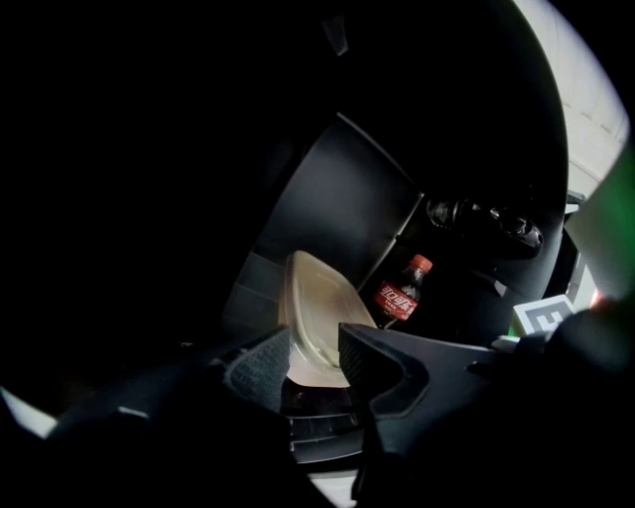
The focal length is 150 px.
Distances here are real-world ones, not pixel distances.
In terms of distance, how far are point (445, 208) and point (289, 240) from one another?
318 millimetres

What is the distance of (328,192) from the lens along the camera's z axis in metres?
0.299

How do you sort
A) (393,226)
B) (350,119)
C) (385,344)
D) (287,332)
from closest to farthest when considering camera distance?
(385,344) < (287,332) < (350,119) < (393,226)

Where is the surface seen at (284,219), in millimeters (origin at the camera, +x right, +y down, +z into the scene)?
(-68, -67, 296)

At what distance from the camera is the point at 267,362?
7.0cm

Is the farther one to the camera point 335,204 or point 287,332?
point 335,204

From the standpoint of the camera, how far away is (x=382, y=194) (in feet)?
1.064

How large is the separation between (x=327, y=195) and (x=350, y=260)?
0.524 feet

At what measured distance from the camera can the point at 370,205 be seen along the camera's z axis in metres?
0.327

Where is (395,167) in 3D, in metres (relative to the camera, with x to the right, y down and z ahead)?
(0.185, -0.206, 0.309)

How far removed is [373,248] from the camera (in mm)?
362

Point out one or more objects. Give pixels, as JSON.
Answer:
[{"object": "dark bottle", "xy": [486, 218]}, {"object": "container", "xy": [313, 304]}]

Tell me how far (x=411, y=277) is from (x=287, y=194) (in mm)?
263

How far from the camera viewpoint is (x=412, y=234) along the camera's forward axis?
1.077 ft

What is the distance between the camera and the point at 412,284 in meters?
0.196

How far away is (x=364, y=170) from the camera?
0.978 feet

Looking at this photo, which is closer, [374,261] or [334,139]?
[334,139]

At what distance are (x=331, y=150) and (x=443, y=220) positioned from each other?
260 millimetres
